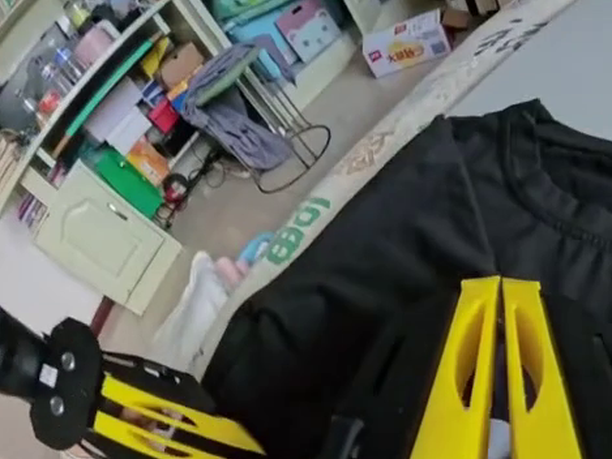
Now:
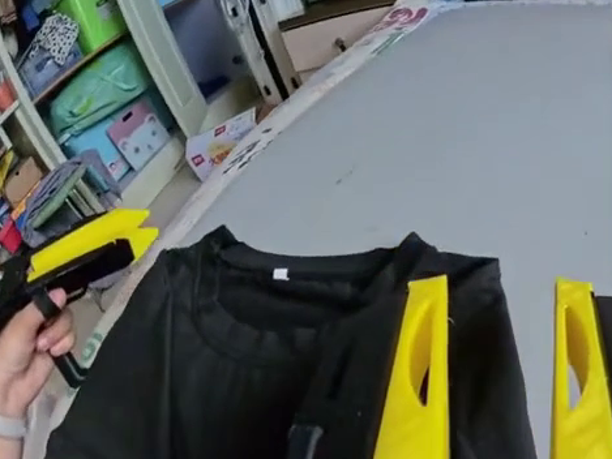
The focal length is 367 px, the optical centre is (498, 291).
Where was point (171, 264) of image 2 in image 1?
[456, 130]
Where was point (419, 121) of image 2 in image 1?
out of view
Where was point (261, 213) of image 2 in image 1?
[567, 96]
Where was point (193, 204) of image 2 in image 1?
[440, 80]
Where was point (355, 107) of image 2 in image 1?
out of view
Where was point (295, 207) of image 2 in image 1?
out of view
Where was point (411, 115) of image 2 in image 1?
out of view
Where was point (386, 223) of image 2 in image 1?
out of view
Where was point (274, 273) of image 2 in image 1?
out of view
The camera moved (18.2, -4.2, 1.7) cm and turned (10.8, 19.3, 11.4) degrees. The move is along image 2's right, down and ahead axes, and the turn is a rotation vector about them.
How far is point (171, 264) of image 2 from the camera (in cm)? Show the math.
Same point in image 1: (456, 130)
Lens distortion: too large to triangulate
Depth ≈ 30.8 cm
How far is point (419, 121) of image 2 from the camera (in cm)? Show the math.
Same point in image 1: out of view, so can't triangulate
Depth ≈ 43.3 cm
